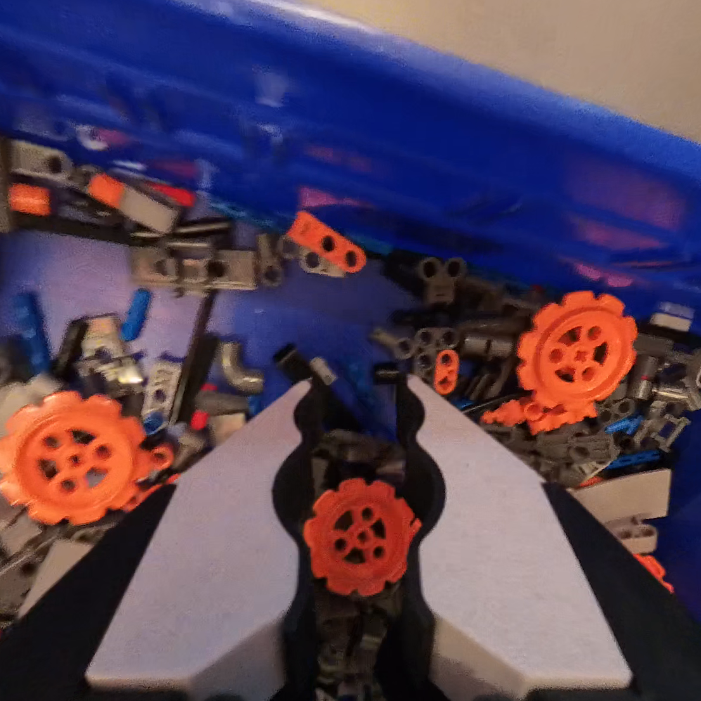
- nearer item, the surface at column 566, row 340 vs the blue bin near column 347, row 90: blue bin near column 347, row 90
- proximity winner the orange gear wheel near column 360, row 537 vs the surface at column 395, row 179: surface at column 395, row 179
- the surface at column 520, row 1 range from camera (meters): 0.175
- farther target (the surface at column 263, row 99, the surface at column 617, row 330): surface at column 617, row 330
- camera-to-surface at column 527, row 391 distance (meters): 0.184
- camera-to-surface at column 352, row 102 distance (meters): 0.085
